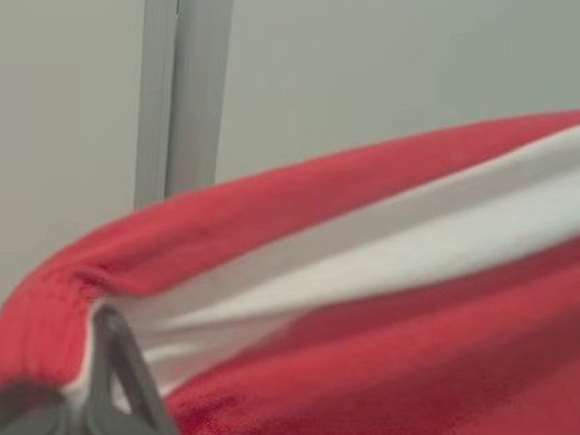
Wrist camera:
the spot at column 64, row 36 depth estimate - 17.7 inches.
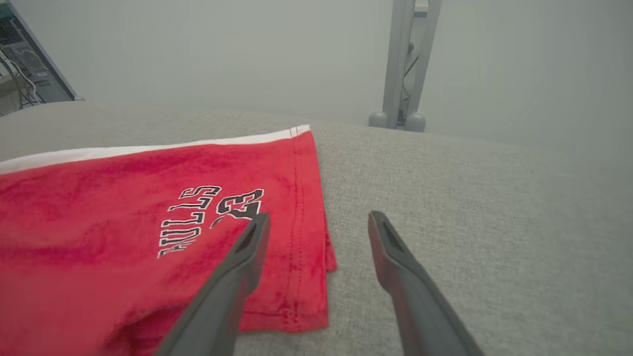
the shorts at column 149, row 232 depth estimate - 5.5 inches.
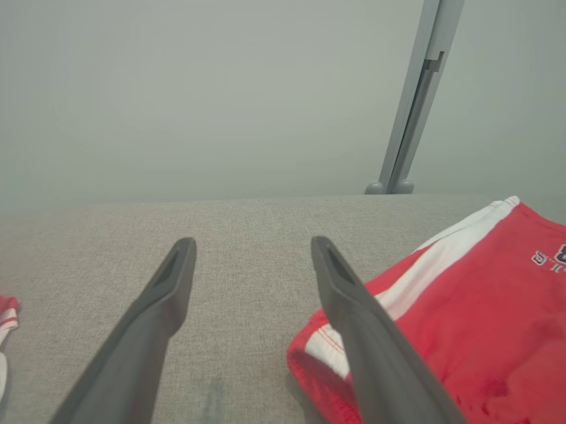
the shorts at column 500, row 318 depth estimate - 7.0 inches.
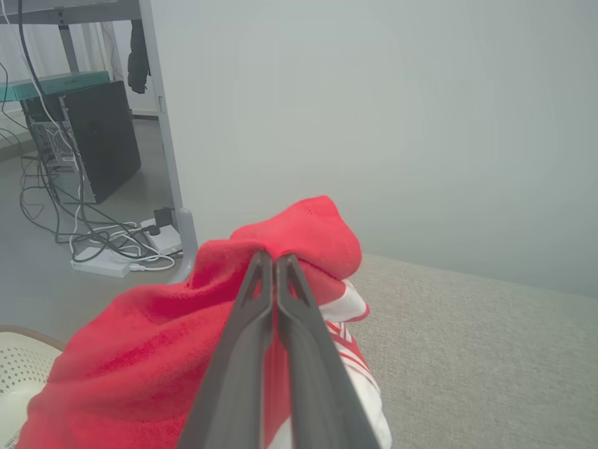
the spot at column 443, row 320 depth estimate - 11.6 inches.
